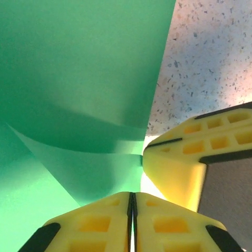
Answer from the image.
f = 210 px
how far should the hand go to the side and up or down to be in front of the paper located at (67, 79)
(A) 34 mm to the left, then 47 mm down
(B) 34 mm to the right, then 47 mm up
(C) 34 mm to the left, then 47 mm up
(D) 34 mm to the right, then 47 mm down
C
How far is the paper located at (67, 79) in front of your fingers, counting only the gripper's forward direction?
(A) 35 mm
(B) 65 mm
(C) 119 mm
A
